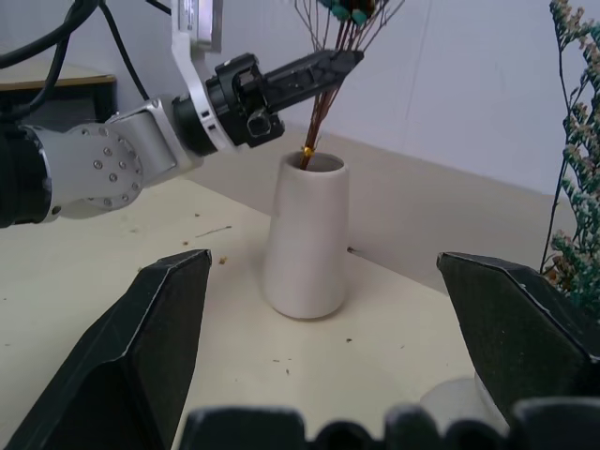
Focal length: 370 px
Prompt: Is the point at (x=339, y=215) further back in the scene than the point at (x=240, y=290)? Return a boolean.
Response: False

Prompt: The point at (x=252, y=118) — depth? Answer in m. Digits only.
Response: 0.254

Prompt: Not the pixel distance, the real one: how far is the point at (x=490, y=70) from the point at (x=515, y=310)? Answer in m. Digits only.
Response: 0.662

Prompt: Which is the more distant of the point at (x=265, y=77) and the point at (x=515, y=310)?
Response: point at (x=265, y=77)

